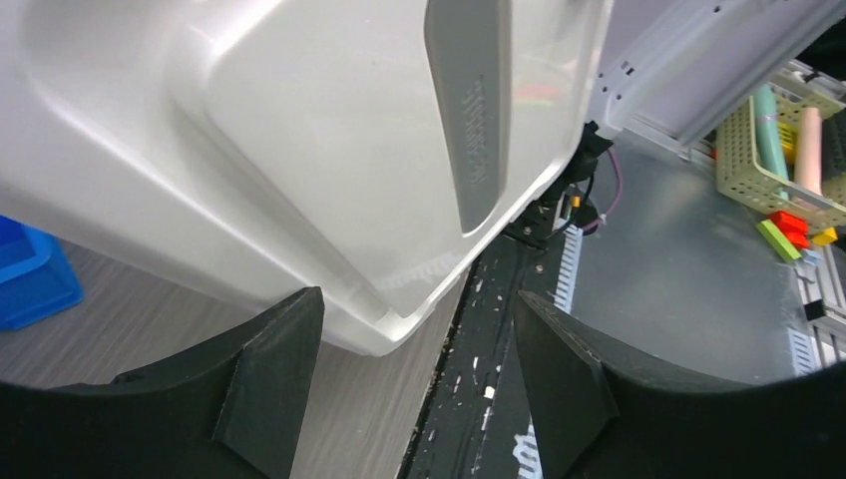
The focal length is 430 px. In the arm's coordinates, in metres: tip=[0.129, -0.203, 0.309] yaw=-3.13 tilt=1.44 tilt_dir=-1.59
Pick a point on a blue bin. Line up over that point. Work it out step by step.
Blue bin: pixel (39, 283)
Going straight down, the gripper lands at: (334, 432)
Offset right in the picture ≈ -0.250 m
Offset up in the picture ≈ 0.091 m
Picture right, in the arm's axes = (cos(yaw), sin(yaw)) = (cos(-3.13), sin(-3.13)) = (-1.000, -0.012)
Picture up, in the arm's axes = (-sin(yaw), cos(yaw)) = (0.012, -1.000)
Move = offset right × picture right + offset up × picture up = -0.250 × (-1.000, -0.012) + 0.091 × (0.012, -1.000) = (0.251, -0.088) m
Goal = tip + move = (0.129, -0.203) + (0.251, -0.088) = (0.380, -0.291) m
Length of the move = √(0.251² + (-0.088)²) = 0.266 m
Lined up before moving (within 0.02 m)? 0.266 ≥ 0.02, so no
